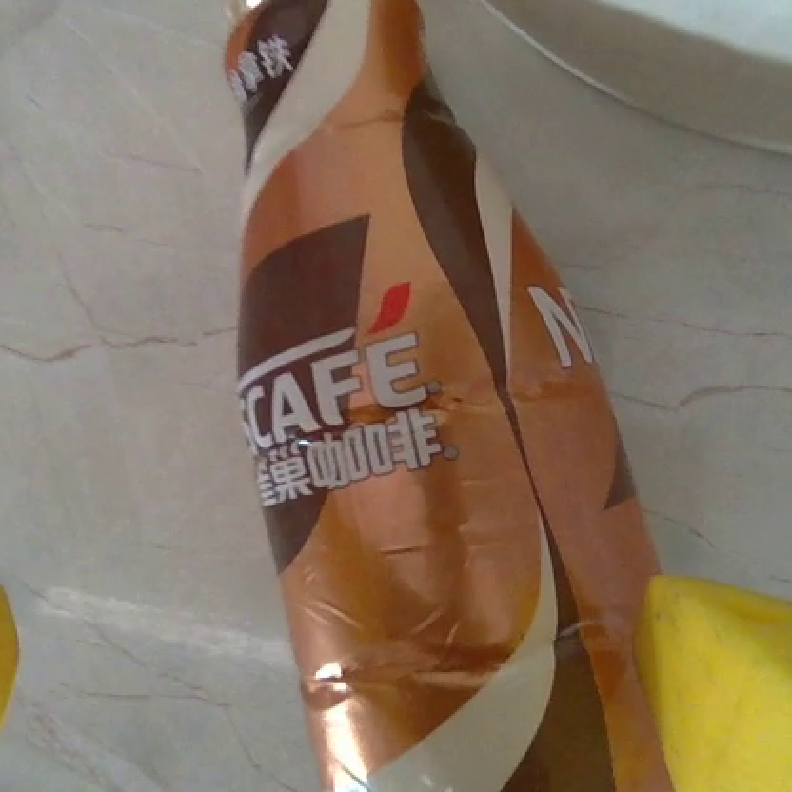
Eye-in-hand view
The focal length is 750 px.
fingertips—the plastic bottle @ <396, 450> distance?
Approximately 23 mm.
